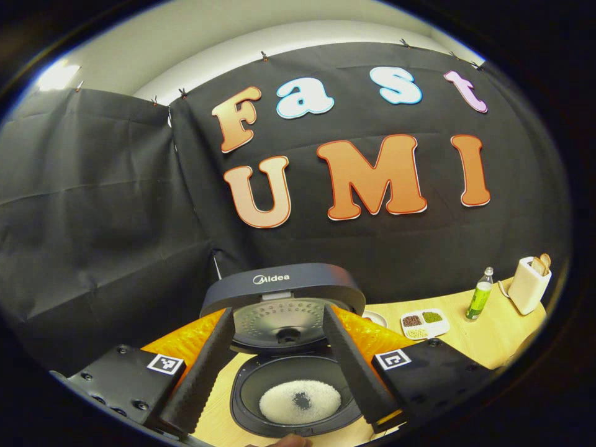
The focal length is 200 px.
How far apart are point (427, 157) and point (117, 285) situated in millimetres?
1171

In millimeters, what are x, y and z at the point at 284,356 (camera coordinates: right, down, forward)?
(-16, 290, 300)

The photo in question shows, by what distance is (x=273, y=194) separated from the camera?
2.584ft

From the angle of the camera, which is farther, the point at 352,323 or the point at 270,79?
the point at 270,79

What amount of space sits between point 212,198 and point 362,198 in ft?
2.403

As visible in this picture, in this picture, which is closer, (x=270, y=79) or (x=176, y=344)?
(x=176, y=344)

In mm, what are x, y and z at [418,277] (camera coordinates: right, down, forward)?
(463, 224, 630)

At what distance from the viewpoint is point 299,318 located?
0.262 m

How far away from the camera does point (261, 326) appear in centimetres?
26.6

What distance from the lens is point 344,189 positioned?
0.658 m

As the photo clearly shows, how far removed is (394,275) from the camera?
0.668 metres

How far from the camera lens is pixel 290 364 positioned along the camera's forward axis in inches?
11.25

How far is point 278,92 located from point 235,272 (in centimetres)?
106.0

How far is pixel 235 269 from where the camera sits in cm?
102.4

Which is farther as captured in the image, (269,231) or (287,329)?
(269,231)

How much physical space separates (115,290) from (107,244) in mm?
188

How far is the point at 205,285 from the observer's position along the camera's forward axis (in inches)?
35.13

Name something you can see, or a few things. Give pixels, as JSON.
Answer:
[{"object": "rice cooker", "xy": [295, 428]}]
